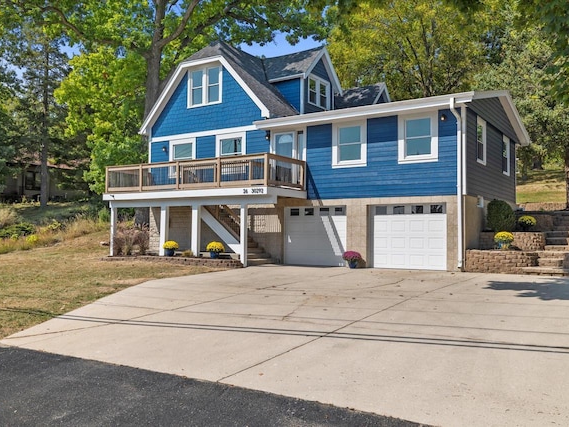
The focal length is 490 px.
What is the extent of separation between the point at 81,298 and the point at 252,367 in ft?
20.4

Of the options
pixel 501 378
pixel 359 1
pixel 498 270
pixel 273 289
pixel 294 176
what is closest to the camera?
pixel 501 378

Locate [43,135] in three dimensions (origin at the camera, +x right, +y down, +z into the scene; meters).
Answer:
(-17.71, -5.74, 36.52)

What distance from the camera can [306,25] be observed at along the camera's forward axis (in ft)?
85.8

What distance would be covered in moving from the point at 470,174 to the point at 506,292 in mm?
6092

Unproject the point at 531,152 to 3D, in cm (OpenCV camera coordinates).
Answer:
(1308, -323, 2595)

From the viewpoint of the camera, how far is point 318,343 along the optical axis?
6366mm

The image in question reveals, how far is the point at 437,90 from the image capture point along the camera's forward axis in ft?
113

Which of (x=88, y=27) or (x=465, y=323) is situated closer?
(x=465, y=323)

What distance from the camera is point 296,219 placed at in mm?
18230

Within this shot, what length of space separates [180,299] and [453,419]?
7.22 metres

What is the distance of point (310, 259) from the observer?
58.3ft

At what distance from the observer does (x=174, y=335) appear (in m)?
7.12

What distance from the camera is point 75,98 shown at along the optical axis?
2717cm

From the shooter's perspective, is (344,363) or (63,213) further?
(63,213)

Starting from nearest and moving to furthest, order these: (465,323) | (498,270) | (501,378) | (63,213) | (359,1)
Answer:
(501,378) < (465,323) < (359,1) < (498,270) < (63,213)

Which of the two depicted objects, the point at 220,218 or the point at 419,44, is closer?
the point at 220,218

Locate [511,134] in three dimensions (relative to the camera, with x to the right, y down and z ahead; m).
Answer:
(9.27, -3.23, 20.03)

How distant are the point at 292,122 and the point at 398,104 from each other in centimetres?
390

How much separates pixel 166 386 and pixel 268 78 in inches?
716

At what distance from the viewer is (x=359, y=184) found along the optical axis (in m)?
16.7

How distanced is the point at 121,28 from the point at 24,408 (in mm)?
23711

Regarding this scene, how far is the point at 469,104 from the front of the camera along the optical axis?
15.1 meters
